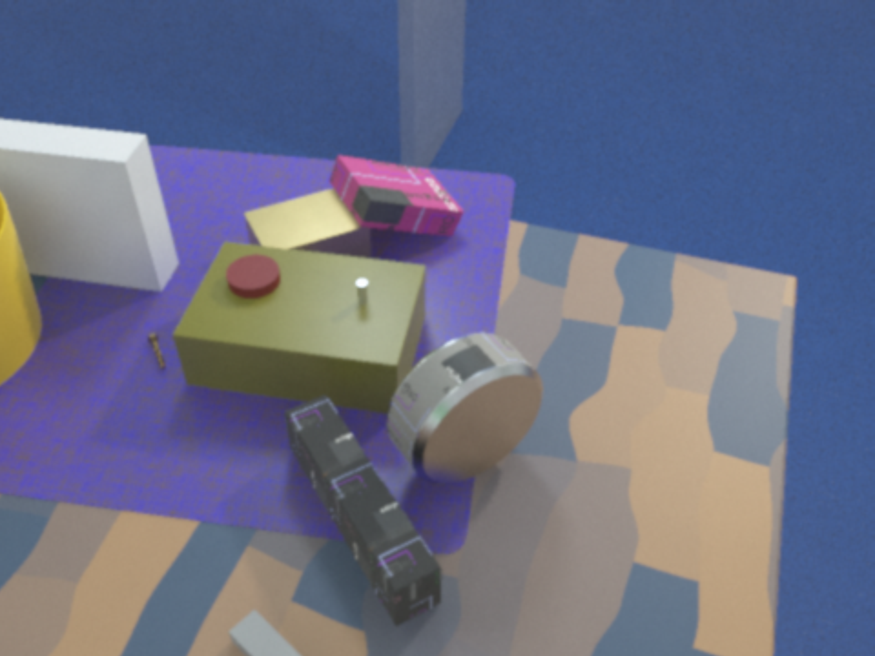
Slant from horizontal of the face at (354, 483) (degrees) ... 0
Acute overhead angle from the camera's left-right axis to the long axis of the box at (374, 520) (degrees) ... 59
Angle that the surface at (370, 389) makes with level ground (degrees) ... 90
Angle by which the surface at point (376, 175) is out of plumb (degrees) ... 65
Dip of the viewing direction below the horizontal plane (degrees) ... 44
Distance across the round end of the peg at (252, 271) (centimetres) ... 3.3
